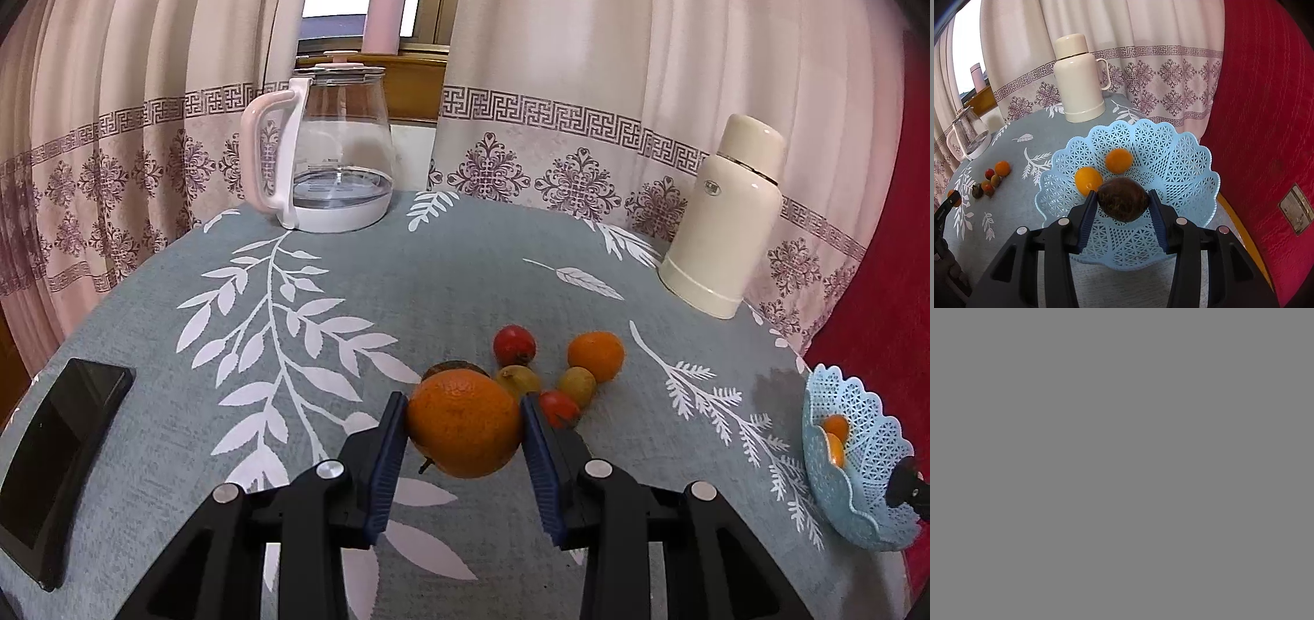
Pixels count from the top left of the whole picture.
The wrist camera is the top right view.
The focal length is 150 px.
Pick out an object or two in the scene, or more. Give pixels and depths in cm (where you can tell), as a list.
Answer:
- dark brown round fruit (1123,203): 10.2 cm
- red cushion (1266,118)
- light blue lattice basket (1183,161): 19.2 cm

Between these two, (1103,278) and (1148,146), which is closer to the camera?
(1103,278)

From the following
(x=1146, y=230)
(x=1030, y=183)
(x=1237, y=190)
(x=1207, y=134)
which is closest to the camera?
(x=1146, y=230)

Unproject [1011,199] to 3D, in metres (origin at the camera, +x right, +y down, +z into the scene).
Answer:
(-0.208, 0.081, 0.206)

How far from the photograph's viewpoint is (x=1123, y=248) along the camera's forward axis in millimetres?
124

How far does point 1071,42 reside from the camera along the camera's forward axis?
10.26 inches

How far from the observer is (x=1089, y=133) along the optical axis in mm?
236

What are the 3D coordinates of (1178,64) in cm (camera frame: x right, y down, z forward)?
(26.4, -43.6, 55.5)

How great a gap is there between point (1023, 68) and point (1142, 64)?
543 millimetres

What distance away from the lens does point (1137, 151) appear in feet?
0.786

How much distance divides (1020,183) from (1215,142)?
3.542ft

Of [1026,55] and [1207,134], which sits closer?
[1026,55]

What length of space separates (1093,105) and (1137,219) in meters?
0.314

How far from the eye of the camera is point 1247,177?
2.107ft

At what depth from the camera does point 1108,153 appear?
0.720ft

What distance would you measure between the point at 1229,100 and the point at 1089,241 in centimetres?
100.2

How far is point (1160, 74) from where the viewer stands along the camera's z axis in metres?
0.623

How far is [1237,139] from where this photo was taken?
69.5 cm
